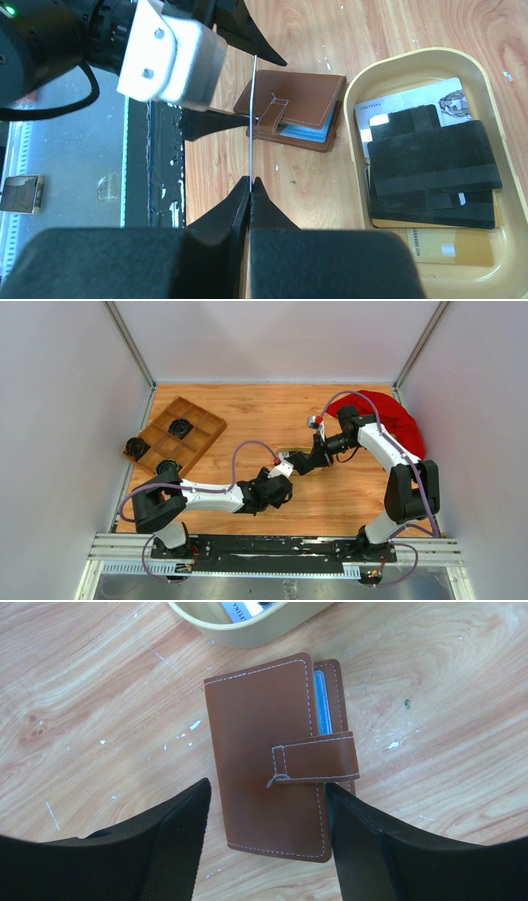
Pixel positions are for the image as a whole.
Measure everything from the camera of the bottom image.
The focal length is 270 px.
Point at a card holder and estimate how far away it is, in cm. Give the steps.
Pixel: (261, 739)
Opposite edges: (271, 661), (300, 860)
Size in the image = √((300 - 271)² + (860 - 661)²) = 201 px
True size ≈ 10.3 cm
Distance = focal length · true size / size in the image = 270 · 10.3 / 201 = 13.8 cm
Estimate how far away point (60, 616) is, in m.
0.186
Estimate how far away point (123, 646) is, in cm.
18.1
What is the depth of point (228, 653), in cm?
17.1
